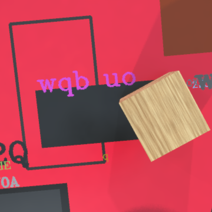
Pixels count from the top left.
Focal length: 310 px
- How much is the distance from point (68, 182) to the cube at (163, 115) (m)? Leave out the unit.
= 0.119
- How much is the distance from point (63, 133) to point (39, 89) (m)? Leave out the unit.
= 0.046
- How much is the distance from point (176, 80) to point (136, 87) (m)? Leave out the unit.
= 0.059
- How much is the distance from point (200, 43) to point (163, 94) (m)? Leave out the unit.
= 0.078
